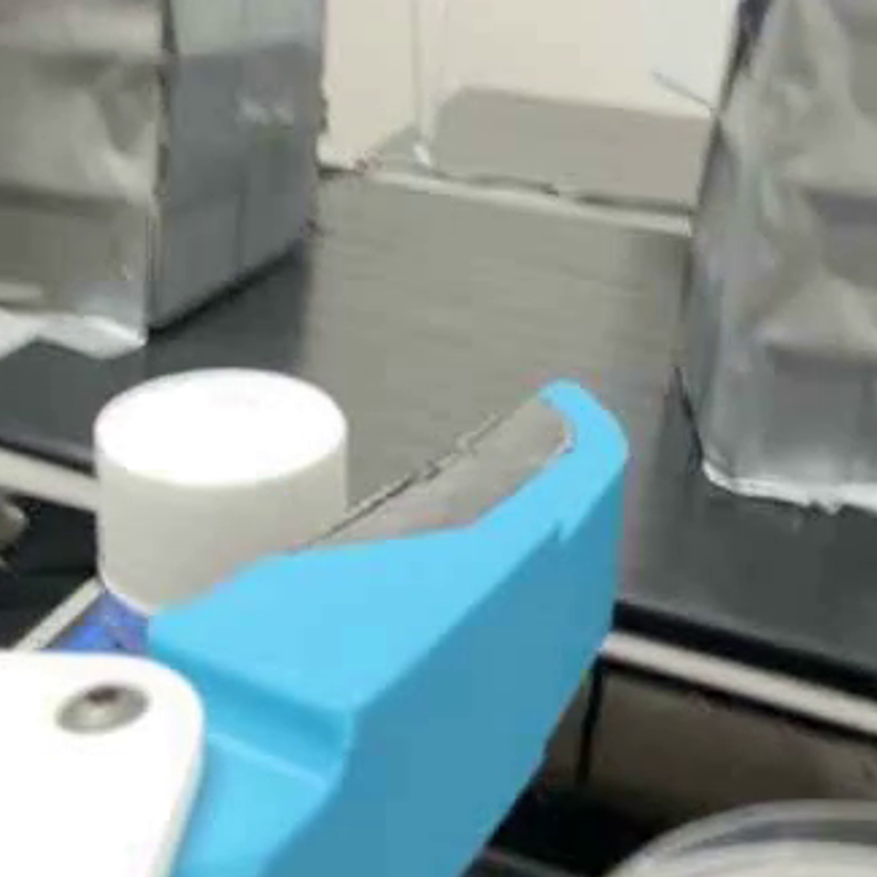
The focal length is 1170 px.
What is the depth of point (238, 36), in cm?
32.1
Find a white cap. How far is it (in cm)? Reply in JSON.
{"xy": [222, 476], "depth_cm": 18.4}
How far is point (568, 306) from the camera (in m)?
0.370
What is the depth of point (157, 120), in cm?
29.2
